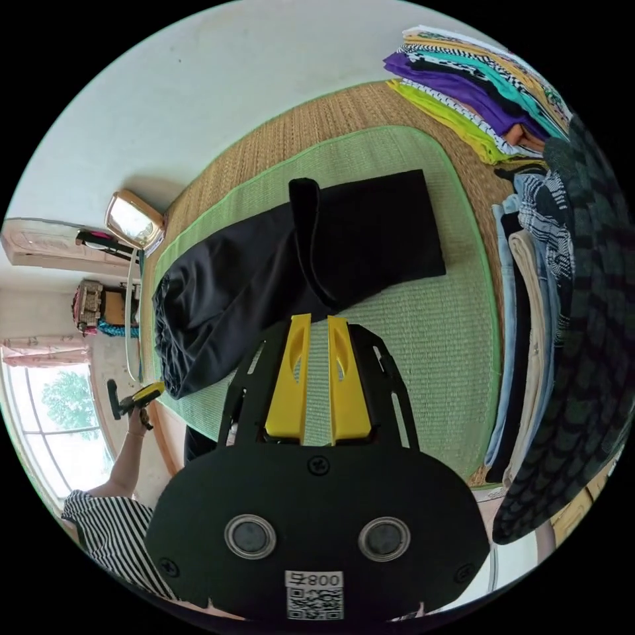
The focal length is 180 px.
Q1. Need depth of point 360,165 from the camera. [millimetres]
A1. Maybe 260 millimetres.

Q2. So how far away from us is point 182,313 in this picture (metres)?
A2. It's about 0.485 metres away.

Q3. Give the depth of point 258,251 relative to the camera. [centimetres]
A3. Close to 34.8 centimetres.

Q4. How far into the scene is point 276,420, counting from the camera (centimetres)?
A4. Roughly 6.3 centimetres.

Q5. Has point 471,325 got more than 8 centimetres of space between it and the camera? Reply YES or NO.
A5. YES

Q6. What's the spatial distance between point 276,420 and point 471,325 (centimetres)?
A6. I'd say 26.6 centimetres.

